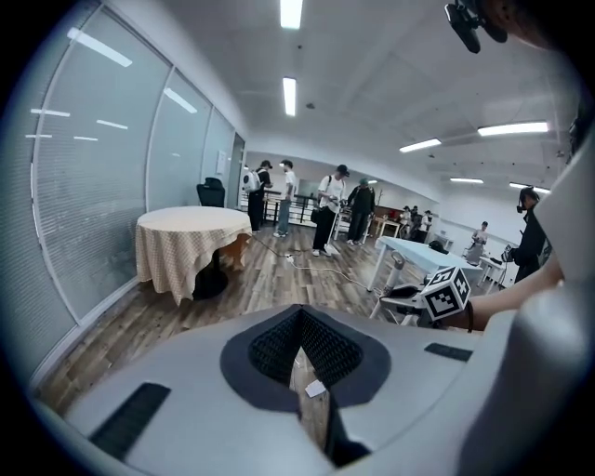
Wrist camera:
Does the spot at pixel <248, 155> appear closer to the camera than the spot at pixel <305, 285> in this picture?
No
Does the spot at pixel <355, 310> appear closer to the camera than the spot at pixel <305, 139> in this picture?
Yes
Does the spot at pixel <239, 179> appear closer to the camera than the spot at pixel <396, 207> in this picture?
Yes
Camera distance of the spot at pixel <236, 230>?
0.99 m
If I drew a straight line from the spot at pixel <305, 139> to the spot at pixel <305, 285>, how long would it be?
4.08 m
